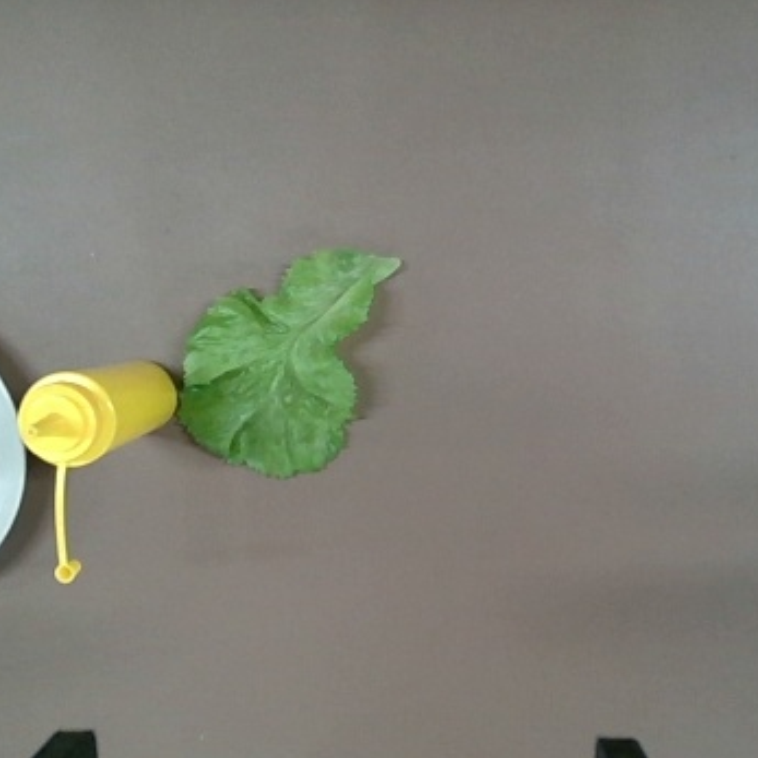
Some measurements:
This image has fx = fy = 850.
Input: If you stood behind the lens, would the lettuce leaf be on your right compared to the yellow squeeze bottle seen at (x=99, y=413)?
Output: yes
Input: On a mirror-reversed display of this view, which side of the yellow squeeze bottle seen at (x=99, y=413) would the lettuce leaf show up on, left or right?
Output: left
